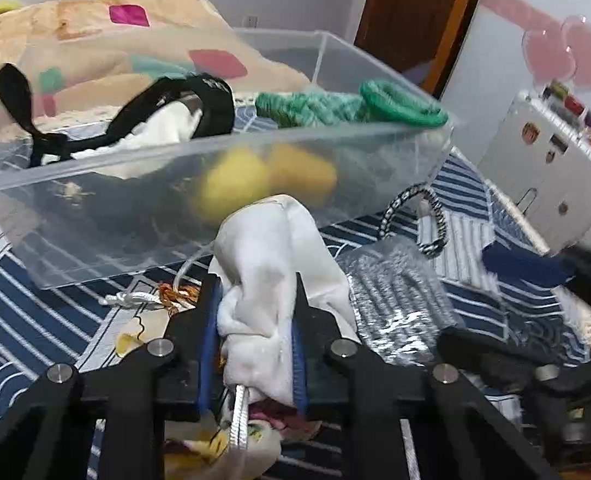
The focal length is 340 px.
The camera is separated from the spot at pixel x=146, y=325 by 0.131 m.
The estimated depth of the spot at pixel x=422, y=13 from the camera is 1.557 m.
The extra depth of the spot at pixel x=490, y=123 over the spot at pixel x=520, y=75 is 0.180 m.
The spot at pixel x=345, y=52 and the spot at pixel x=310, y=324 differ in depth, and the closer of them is the spot at pixel x=310, y=324.
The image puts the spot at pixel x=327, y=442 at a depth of 0.126 m.
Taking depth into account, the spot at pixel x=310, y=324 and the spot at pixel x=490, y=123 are 1.327 m apart.
